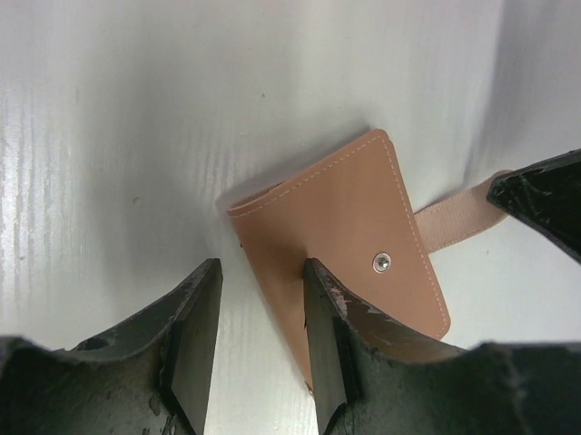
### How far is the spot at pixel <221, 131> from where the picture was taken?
About 142 millimetres.

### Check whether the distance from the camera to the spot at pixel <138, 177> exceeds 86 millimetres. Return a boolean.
True

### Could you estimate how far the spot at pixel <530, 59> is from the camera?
About 204 millimetres.

